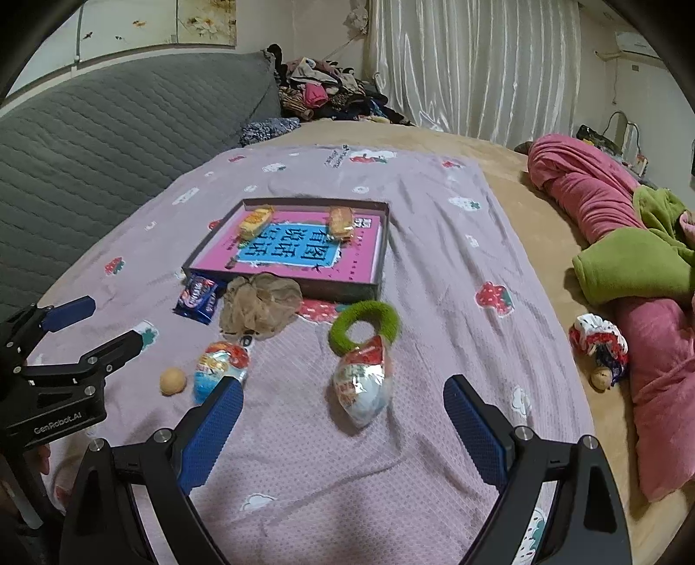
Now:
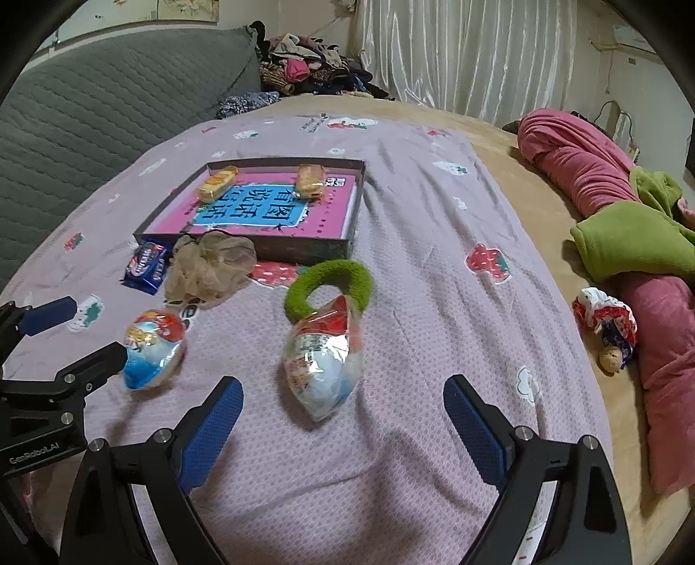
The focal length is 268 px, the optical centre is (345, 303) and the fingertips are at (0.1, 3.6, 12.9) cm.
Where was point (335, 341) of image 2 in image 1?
[374, 369]
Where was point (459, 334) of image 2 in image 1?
[466, 360]
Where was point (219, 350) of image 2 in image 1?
[277, 374]
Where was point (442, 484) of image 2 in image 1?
[451, 474]
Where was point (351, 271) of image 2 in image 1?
[381, 311]
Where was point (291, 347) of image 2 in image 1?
[341, 373]
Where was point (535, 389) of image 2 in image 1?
[526, 404]
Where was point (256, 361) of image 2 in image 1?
[309, 383]
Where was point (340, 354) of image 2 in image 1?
[378, 379]
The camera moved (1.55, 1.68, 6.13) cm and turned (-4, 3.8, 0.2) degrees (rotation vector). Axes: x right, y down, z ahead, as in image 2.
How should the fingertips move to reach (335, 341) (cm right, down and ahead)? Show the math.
In image 1: (374, 369)
Lens distortion: small
Without the rotation = (374, 369) rotated by (4, -3.8, -0.2) degrees = (356, 349)
Disparity in x = 356 - 335 = 21 px
Pixels from centre = 356 - 345 = 11 px
Depth = (focal length * move right - pixels from centre * move ahead) / disparity = (268 * 1.55 - 11 * 6.13) / 21 = (415.4 - 67.43) / 21 = 347.97 / 21 = 16.6 cm
Right of the camera = (x - centre x) * depth / focal length = (335 - 345) * 16.6 / 268 = -0.6 cm
Down from the camera = (y - centre y) * depth / focal length = (341 - 303) * 16.6 / 268 = 2.4 cm
From the fingertips = (right, down, depth) - fingertips = (-0.6, 2.4, 16.6) - (0.1, 3.6, 12.9) = (-0.7, -1.2, 3.7) cm
If I closed now, would that point be between the fingertips? no
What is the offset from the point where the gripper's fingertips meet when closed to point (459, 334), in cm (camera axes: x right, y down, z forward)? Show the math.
In image 1: (466, 360)
Lens distortion: too large to triangulate
Depth: about 21.6 cm
Right of the camera: about 9.9 cm
Down from the camera: about 2.6 cm
From the fingertips = (right, down, depth) - fingertips = (9.9, 2.6, 21.6) - (0.1, 3.6, 12.9) = (9.8, -1.0, 8.7) cm
If I closed now, would that point be between the fingertips? no
